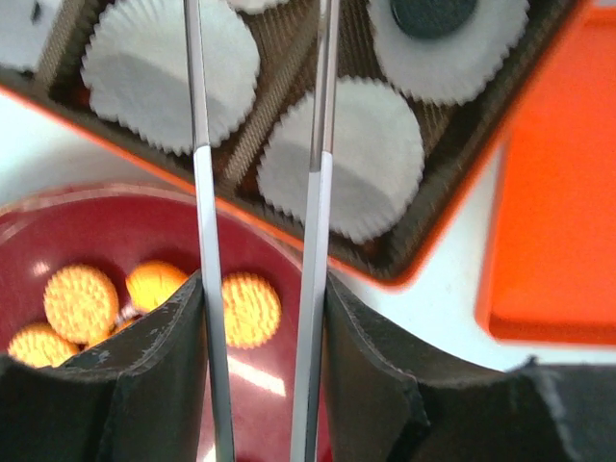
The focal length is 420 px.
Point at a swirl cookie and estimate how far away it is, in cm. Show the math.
Position in the image: (80, 291)
Opposite edges: (81, 265), (81, 343)
Span in the image = 343 - 265 = 78 px
Physical span ≈ 5.1 cm
Depth = focal length × physical span / span in the image = 420 × 5.1 / 78 = 27.5 cm
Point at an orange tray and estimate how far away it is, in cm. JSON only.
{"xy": [576, 288], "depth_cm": 27.7}
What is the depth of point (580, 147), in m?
0.254
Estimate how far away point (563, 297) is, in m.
0.278
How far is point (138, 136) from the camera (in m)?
0.223
